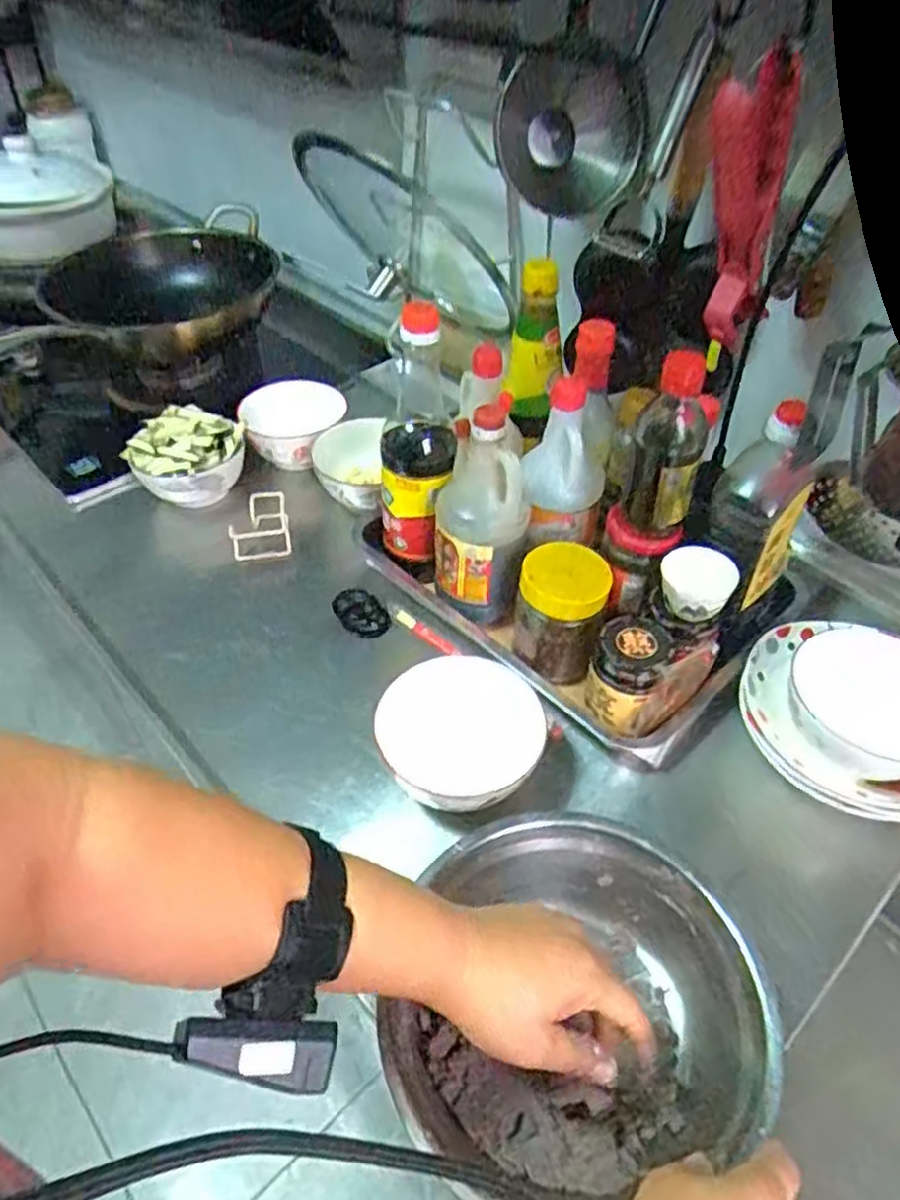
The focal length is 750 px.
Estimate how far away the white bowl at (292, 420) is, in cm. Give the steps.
Edge pixels: (236, 412), (347, 412)
True size ≈ 14.2 cm
Size in pixels = 347 - 236 = 111 px
Depth = focal length · true size / size in pixels = 750 · 14.2 / 111 = 95.9 cm
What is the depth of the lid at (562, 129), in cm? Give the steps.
Edge pixels: (570, 39), (570, 220)
True size ≈ 16.8 cm
Size in pixels = 220 - 39 = 181 px
Depth = focal length · true size / size in pixels = 750 · 16.8 / 181 = 69.6 cm
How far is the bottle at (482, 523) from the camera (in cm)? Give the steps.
Edge pixels: (501, 394), (490, 626)
True size ≈ 21.4 cm
Size in pixels = √((501 - 490)² + (626 - 394)²) = 232 px
Depth = focal length · true size / size in pixels = 750 · 21.4 / 232 = 69.2 cm
